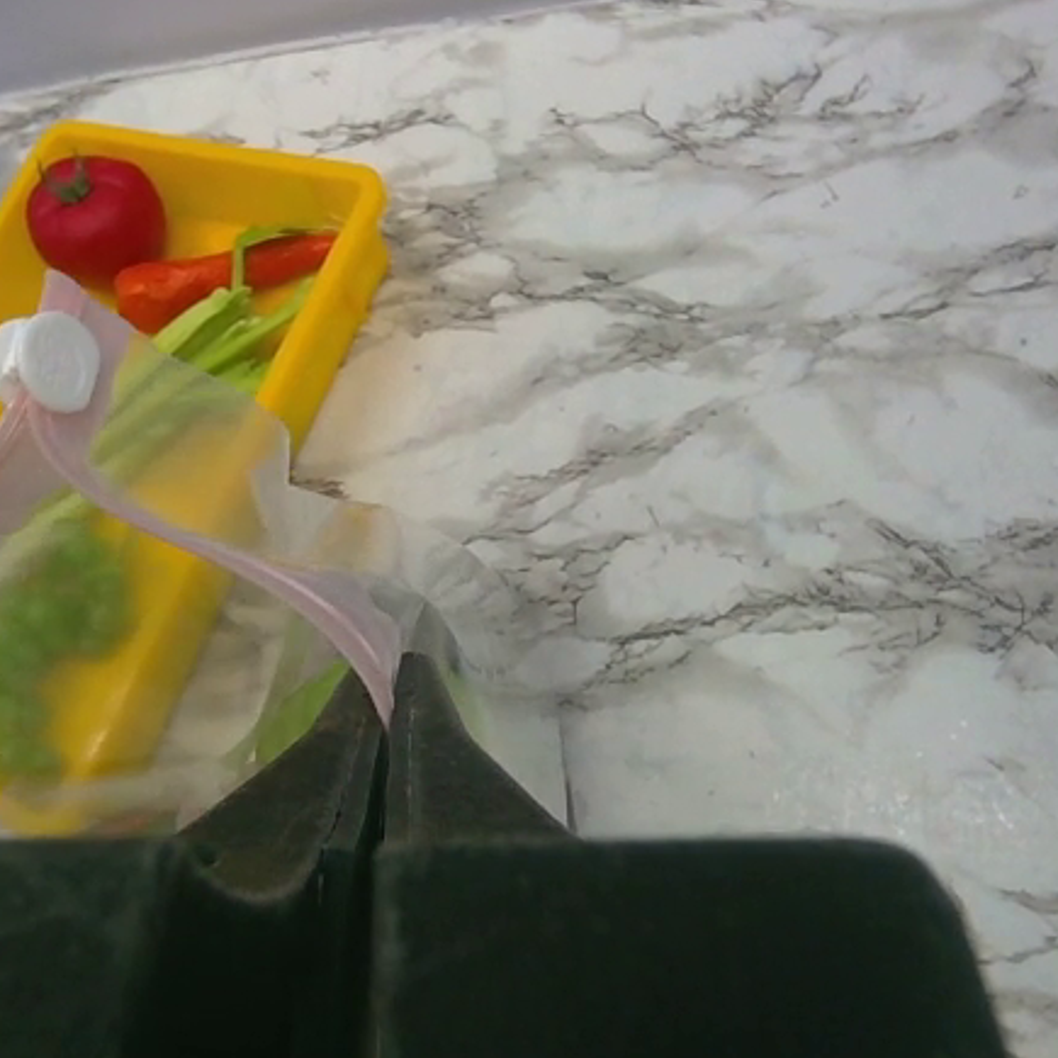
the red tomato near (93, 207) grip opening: 7.7 centimeters.
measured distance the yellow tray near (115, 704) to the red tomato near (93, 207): 28.7 centimeters.
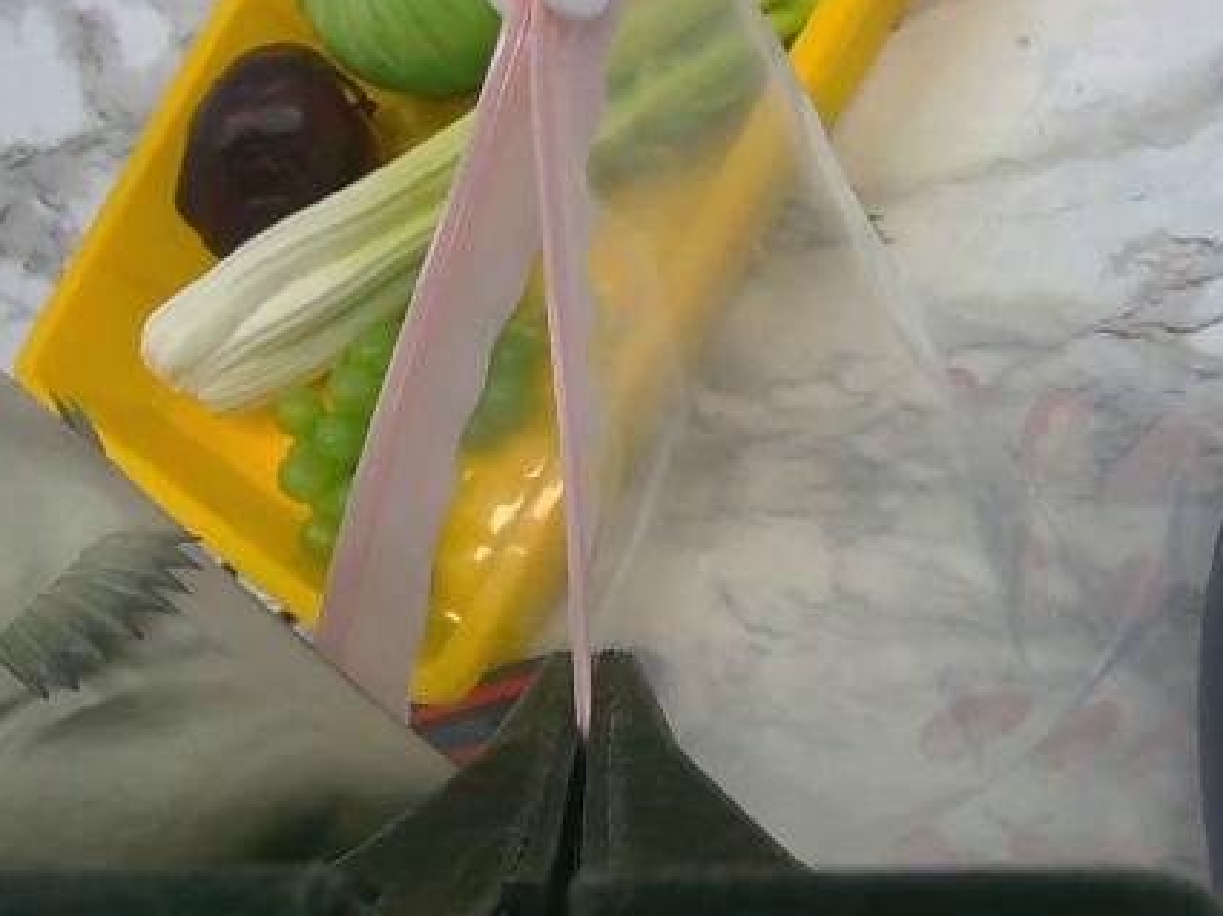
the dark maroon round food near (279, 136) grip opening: 7.9 centimeters.
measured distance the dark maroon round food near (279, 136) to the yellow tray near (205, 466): 13.2 centimeters.
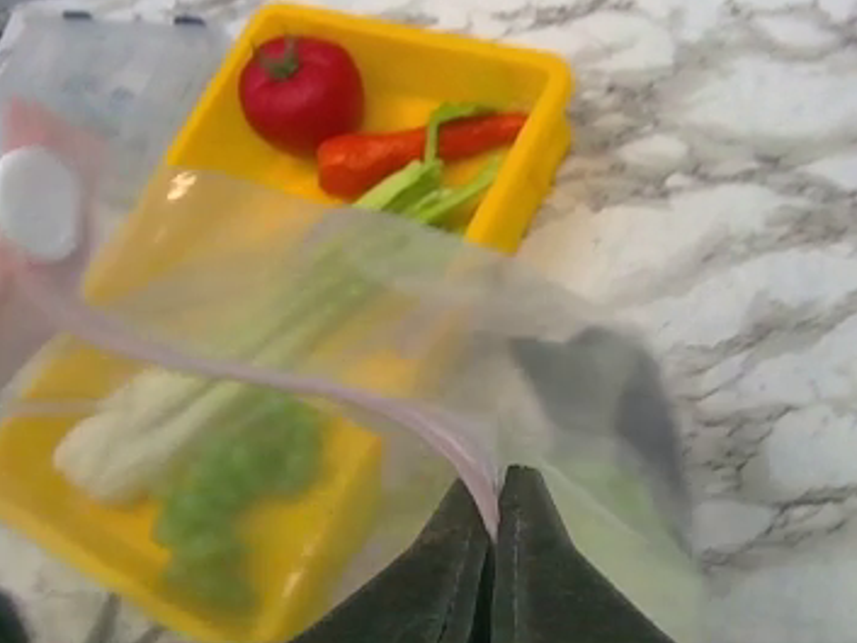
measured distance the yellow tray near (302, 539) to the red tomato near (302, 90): 28.0 centimeters.
